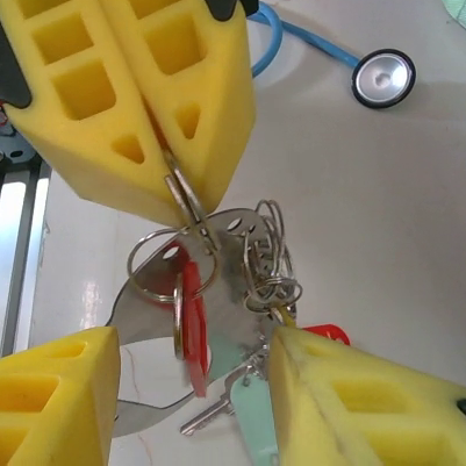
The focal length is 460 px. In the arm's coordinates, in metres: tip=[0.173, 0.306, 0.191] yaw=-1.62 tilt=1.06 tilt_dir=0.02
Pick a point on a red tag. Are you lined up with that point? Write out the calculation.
Red tag: at (191, 324)
Going straight down, the gripper lands at: (202, 366)
Offset right in the image ≈ -0.002 m
Offset up in the image ≈ 0.008 m
Image right, in the arm's axes = (cos(yaw), sin(yaw)) = (cos(-1.62), sin(-1.62)) = (-0.049, -0.999)
Image up, in the arm's axes = (-sin(yaw), cos(yaw)) = (0.999, -0.049)
Move = offset right × image right + offset up × image up = -0.002 × (-0.049, -0.999) + 0.008 × (0.999, -0.049) = (0.008, 0.002) m
Goal = tip + move = (0.173, 0.306) + (0.008, 0.002) = (0.181, 0.308) m
Length of the move = √(0.008² + 0.002²) = 0.008 m
Lined up (within 0.02 m)? 0.008 < 0.02, so yes
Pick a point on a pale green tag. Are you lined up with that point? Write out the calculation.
Pale green tag: at (256, 421)
Going straight down, the gripper lands at: (202, 366)
Offset right in the image ≈ 0.011 m
Offset up in the image ≈ 0.006 m, after correcting for the viewing angle (in raw pixels, the point is below the landing spot)
Image right, in the arm's axes = (cos(yaw), sin(yaw)) = (cos(-1.62), sin(-1.62)) = (-0.049, -0.999)
Image up, in the arm's axes = (-sin(yaw), cos(yaw)) = (0.999, -0.049)
Move = offset right × image right + offset up × image up = 0.011 × (-0.049, -0.999) + 0.006 × (0.999, -0.049) = (0.005, -0.011) m
Goal = tip + move = (0.173, 0.306) + (0.005, -0.011) = (0.178, 0.295) m
Length of the move = √(0.005² + (-0.011)²) = 0.012 m
Lined up (within 0.02 m)? 0.012 < 0.02, so yes
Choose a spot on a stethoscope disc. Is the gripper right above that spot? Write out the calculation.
Stethoscope disc: at (384, 77)
Going straight down, the gripper lands at: (202, 366)
Offset right in the image ≈ 0.124 m
Offset up in the image ≈ 0.235 m
Image right, in the arm's axes = (cos(yaw), sin(yaw)) = (cos(-1.62), sin(-1.62)) = (-0.049, -0.999)
Image up, in the arm's axes = (-sin(yaw), cos(yaw)) = (0.999, -0.049)
Move = offset right × image right + offset up × image up = 0.124 × (-0.049, -0.999) + 0.235 × (0.999, -0.049) = (0.229, -0.135) m
Goal = tip + move = (0.173, 0.306) + (0.229, -0.135) = (0.402, 0.171) m
Length of the move = √(0.229² + (-0.135)²) = 0.266 m
Lined up (within 0.02 m)? 0.266 ≥ 0.02, so no
